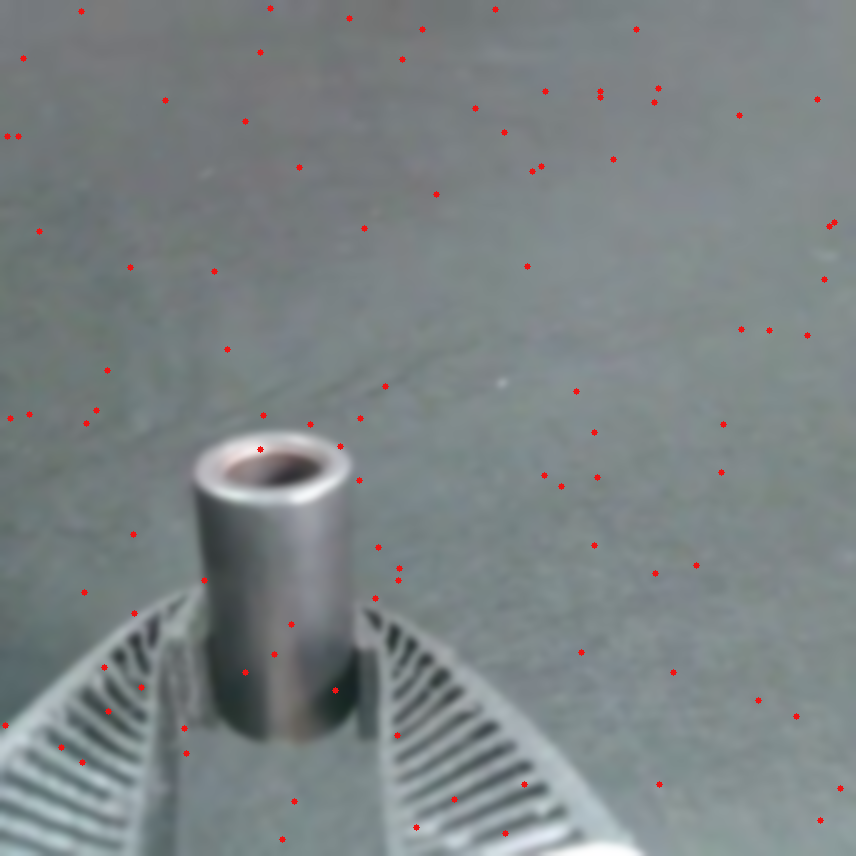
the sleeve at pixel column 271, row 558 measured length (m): 0.041
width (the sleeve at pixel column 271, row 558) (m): 0.019
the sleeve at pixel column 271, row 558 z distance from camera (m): 0.109
